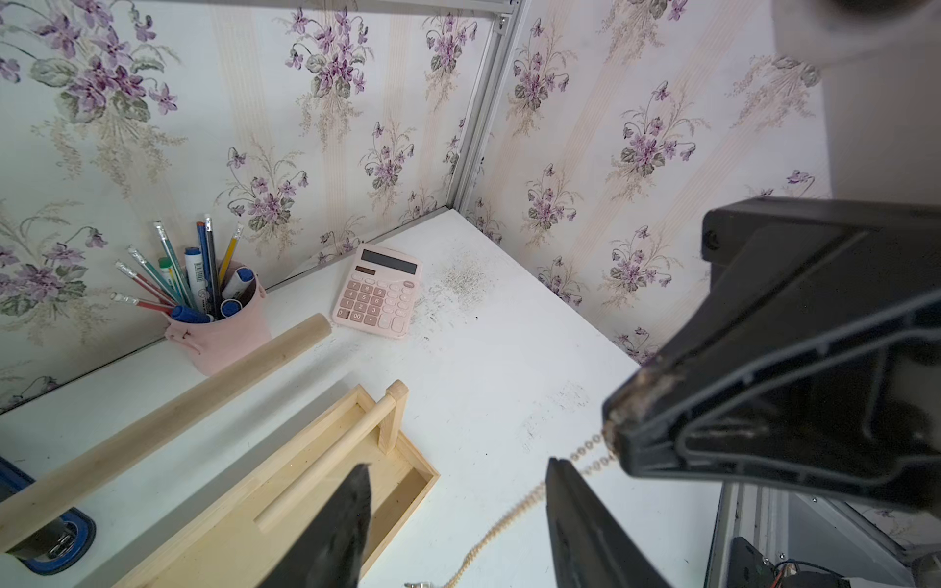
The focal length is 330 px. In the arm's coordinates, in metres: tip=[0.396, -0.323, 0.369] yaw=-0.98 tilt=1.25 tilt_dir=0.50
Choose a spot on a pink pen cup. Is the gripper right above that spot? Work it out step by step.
Pink pen cup: pixel (217, 344)
Going straight down, the gripper lands at: (370, 587)
Gap right in the picture ≈ -0.214 m
Gap up in the picture ≈ 0.189 m
Picture right, in the arm's axes = (cos(yaw), sin(yaw)) = (cos(-0.98), sin(-0.98)) = (0.557, -0.830)
Picture up, in the arm's axes = (-sin(yaw), cos(yaw)) = (0.830, 0.557)
Move = gap right · picture right + gap up · picture up = -0.214 · (0.557, -0.830) + 0.189 · (0.830, 0.557) = (0.038, 0.283) m
Goal = tip + move = (0.396, -0.323) + (0.038, 0.283) = (0.434, -0.040) m
Distance to move = √(0.038² + 0.283²) = 0.286 m
Lined up (within 0.02 m)? 0.286 ≥ 0.02, so no
